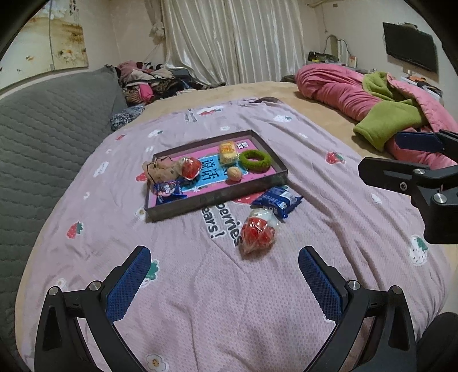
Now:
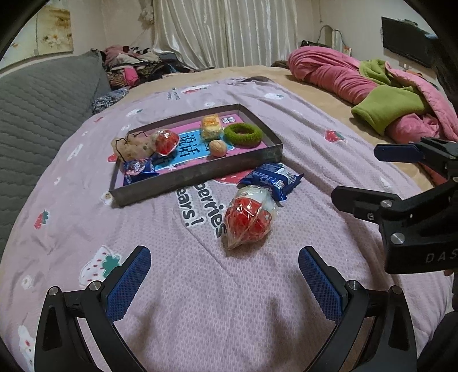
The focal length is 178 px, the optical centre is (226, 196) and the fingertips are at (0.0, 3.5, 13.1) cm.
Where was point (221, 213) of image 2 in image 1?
[238, 228]
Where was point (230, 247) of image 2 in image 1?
[245, 252]
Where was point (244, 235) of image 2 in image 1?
[254, 244]
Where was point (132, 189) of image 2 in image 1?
[164, 208]
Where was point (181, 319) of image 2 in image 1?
[208, 304]
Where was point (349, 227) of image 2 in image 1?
[337, 238]
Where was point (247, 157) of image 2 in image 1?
[258, 182]
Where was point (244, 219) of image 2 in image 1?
[255, 232]
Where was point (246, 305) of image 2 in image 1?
[256, 294]
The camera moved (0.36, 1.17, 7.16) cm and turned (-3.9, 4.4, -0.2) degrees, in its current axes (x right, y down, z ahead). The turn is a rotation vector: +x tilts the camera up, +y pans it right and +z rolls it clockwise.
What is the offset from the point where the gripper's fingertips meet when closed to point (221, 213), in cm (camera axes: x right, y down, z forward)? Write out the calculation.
In image 1: (238, 228)
Lens distortion: small
With the camera's turn undone = (238, 228) rotated by (3.9, -4.4, 0.2) degrees = (224, 216)
Disparity in x = 224 − 221 = 3 px, too small to triangulate
Depth by eye ≈ 22.8 cm
Right of the camera = (x − centre x) × depth ÷ focal length = (221 − 226) × 22.8 ÷ 178 = -0.6 cm
Down from the camera = (y − centre y) × depth ÷ focal length = (213 − 196) × 22.8 ÷ 178 = 2.2 cm
Offset = (right, down, depth) − fingertips = (-0.6, 2.2, 22.8) − (0.0, 3.5, 13.1) = (-0.6, -1.3, 9.7) cm
Between the fingers? no
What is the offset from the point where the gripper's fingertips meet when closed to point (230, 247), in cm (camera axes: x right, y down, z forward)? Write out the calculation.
In image 1: (245, 252)
Lens distortion: small
With the camera's turn undone = (245, 252) rotated by (3.9, -4.4, 0.2) degrees = (231, 239)
Disparity in y = 239 − 247 = -8 px, too small to triangulate
Depth by eye ≈ 17.7 cm
Right of the camera = (x − centre x) × depth ÷ focal length = (230 − 226) × 17.7 ÷ 178 = 0.4 cm
Down from the camera = (y − centre y) × depth ÷ focal length = (247 − 196) × 17.7 ÷ 178 = 5.1 cm
Offset = (right, down, depth) − fingertips = (0.4, 5.1, 17.7) − (0.0, 3.5, 13.1) = (0.4, 1.6, 4.6) cm
Between the fingers? no
